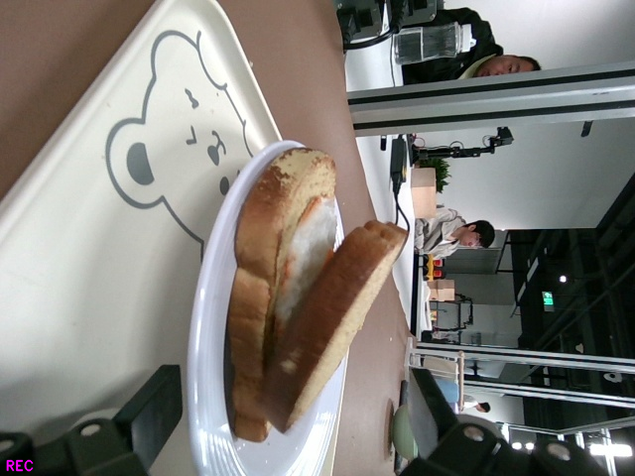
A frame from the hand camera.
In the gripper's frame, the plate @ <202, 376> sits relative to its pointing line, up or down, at 1.5 centimeters up.
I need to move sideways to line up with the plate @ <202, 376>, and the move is 3.3 centimeters to the left.
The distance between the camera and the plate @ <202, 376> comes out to 14.1 centimeters.
